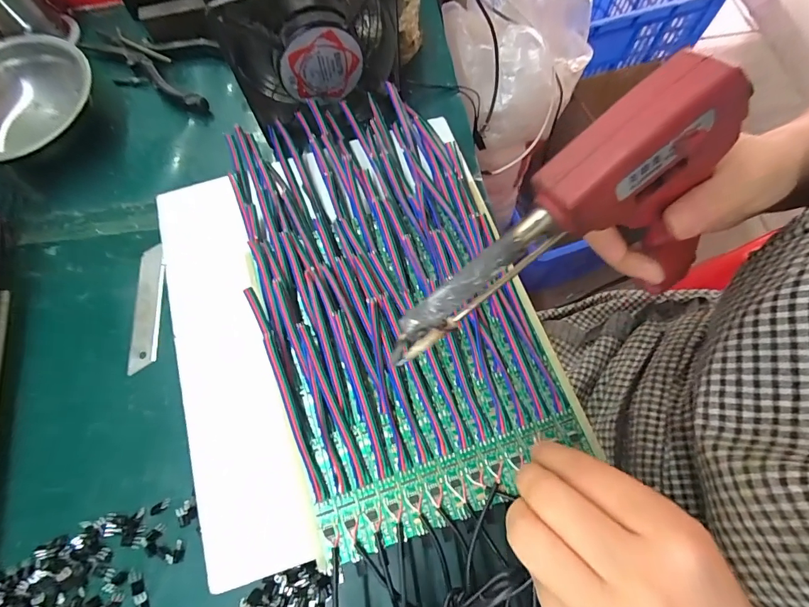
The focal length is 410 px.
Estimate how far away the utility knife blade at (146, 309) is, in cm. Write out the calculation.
Edges: (155, 245), (140, 371)
Real size ≈ 9.4 cm
Size in the image = √((155 - 140)² + (371 - 245)²) = 127 px
Depth = focal length × real size / size in the image = 410 × 9.4 / 127 = 30.3 cm
